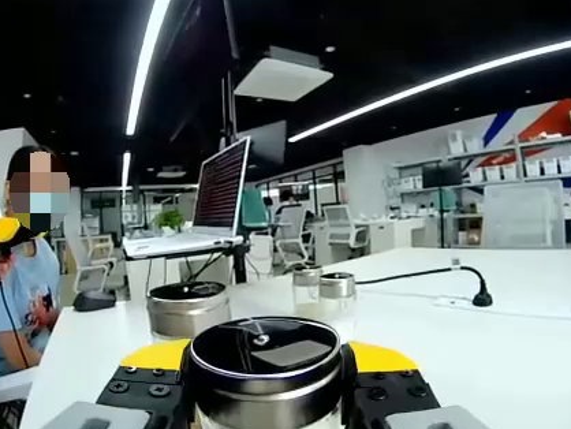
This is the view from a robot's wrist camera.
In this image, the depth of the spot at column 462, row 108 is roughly 15ft.
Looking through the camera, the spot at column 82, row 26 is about 6ft away.
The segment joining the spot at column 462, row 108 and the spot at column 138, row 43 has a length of 17ft.
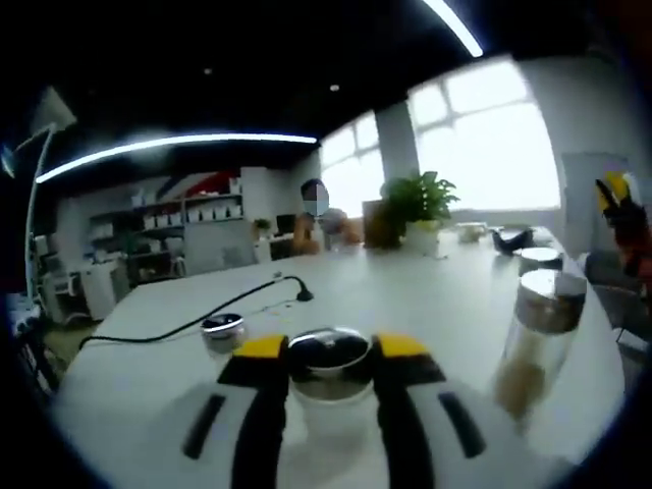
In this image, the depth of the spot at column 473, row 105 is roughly 6ft.
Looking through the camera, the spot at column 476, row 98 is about 5ft away.
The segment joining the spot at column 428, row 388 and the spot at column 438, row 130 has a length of 10ft.
